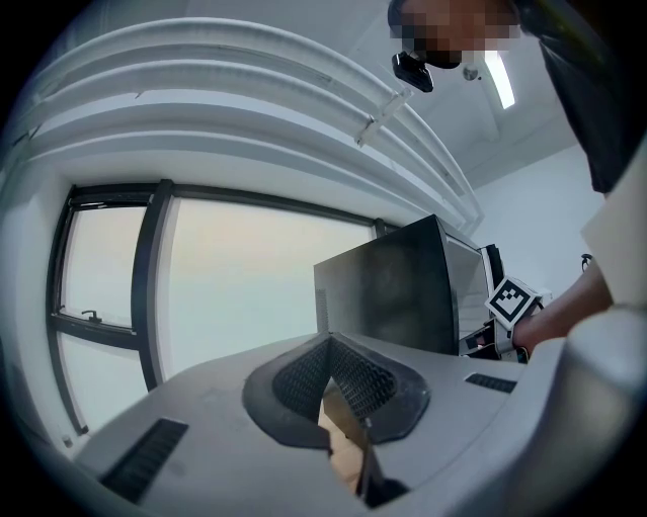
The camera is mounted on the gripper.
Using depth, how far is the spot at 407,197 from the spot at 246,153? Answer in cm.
138.2 cm
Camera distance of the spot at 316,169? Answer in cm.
83.0 cm
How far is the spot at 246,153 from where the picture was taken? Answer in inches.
25.2 in
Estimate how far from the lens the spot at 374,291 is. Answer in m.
0.235 m
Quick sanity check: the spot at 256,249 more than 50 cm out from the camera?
Yes
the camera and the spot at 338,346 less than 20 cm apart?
Yes
